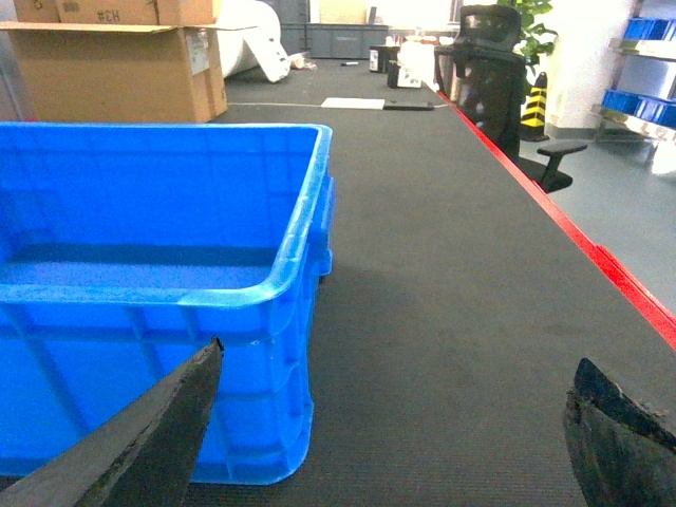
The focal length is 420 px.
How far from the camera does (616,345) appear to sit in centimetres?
41.8

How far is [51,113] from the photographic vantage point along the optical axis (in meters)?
1.125

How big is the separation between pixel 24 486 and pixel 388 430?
29.9 cm

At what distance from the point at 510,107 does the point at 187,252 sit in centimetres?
144.4

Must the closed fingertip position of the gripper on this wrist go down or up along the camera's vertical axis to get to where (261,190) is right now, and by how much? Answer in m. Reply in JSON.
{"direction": "up", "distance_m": 0.109}

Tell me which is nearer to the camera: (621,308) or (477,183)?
(621,308)

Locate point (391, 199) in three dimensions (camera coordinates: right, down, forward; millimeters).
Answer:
(81, -113, 751)

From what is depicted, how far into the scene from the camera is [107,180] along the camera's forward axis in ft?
1.656

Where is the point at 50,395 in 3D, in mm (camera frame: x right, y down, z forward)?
(-173, 78, 245)

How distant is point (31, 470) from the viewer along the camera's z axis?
286mm

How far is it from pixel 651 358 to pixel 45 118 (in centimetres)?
140.4

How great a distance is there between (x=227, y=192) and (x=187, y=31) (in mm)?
765

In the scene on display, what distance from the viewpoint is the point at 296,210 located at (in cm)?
28.7

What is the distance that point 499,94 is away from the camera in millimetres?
1563

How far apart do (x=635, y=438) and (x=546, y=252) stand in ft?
1.819

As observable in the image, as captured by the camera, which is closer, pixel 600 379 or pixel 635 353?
pixel 600 379

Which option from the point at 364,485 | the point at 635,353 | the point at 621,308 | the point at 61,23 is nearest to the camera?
the point at 364,485

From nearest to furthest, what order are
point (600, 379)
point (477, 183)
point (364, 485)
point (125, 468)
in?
point (125, 468), point (600, 379), point (364, 485), point (477, 183)

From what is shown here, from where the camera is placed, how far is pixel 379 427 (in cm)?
33.4

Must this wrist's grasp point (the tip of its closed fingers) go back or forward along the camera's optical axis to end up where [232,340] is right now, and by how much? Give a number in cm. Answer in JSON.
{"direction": "forward", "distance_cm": 11.6}

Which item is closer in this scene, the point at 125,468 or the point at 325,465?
the point at 125,468

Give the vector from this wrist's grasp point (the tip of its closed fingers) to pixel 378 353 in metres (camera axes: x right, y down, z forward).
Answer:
(0.023, 0.065, 0.304)

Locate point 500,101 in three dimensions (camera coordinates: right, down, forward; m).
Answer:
(0.579, -0.603, 1.577)

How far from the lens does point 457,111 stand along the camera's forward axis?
1.390 metres

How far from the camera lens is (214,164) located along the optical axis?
489mm

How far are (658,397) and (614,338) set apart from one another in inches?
3.04

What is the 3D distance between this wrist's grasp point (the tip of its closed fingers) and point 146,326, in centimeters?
15.7
